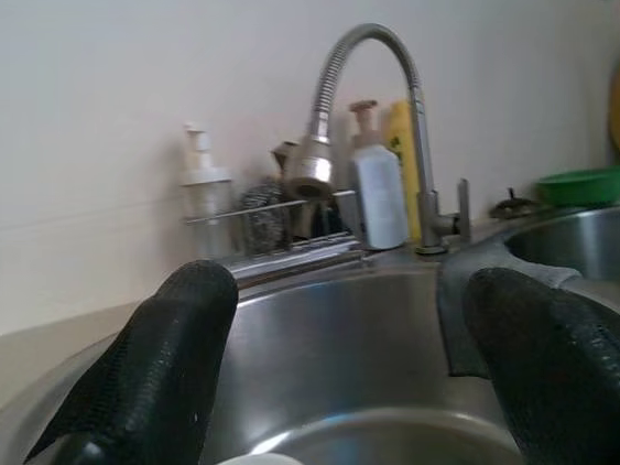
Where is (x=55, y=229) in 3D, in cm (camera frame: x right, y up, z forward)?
(-28.0, 0.3, 49.8)

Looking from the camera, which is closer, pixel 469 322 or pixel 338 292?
pixel 469 322

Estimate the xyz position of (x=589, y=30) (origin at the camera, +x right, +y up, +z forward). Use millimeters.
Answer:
(513, 371, 802)

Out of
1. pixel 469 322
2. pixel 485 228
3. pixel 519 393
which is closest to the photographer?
pixel 519 393

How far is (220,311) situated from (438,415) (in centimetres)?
46.2

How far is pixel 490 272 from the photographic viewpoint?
93 mm

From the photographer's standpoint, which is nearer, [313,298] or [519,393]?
[519,393]

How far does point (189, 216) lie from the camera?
1.704 feet

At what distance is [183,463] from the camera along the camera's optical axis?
6.9 cm

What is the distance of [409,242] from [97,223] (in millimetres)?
377

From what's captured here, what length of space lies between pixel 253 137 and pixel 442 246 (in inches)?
10.57

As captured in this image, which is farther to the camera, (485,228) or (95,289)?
(485,228)

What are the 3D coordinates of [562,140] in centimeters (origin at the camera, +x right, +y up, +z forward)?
(45.1, 16.4, 78.5)

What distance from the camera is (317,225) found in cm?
54.1

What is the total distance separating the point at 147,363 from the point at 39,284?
0.513m

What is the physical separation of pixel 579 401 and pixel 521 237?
0.581m

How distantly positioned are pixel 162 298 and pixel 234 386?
38.7 centimetres

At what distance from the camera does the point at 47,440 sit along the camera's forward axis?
5.8 cm

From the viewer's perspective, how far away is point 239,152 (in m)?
0.562

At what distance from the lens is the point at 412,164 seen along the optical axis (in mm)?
598

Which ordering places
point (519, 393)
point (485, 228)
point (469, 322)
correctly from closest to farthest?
point (519, 393), point (469, 322), point (485, 228)

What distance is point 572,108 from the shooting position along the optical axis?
792 mm

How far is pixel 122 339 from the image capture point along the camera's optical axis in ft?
0.226
